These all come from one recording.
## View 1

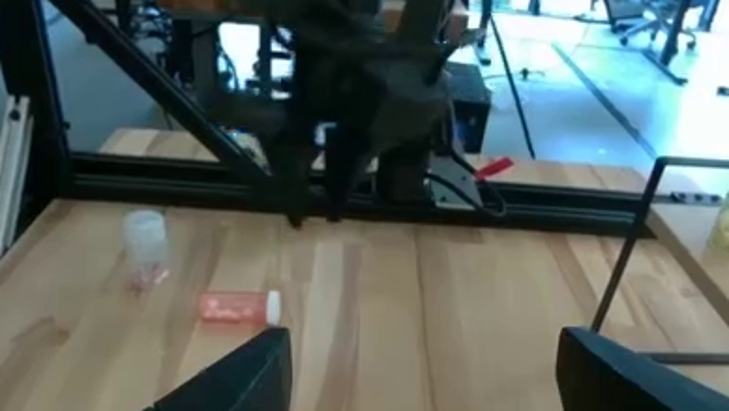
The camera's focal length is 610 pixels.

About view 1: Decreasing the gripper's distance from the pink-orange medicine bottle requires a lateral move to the left.
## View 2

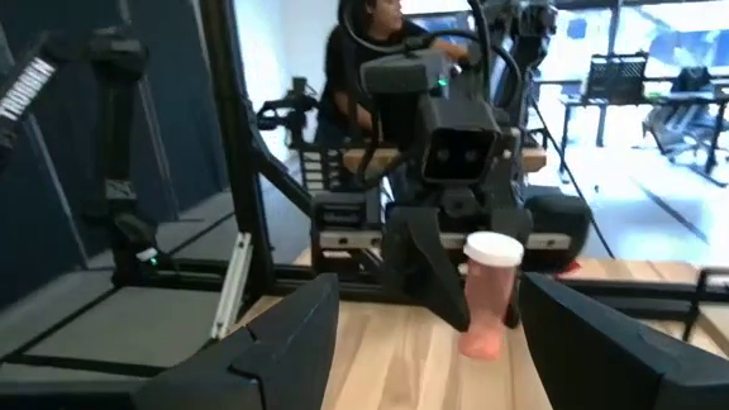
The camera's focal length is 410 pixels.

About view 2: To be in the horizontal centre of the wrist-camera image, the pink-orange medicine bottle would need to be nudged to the left.
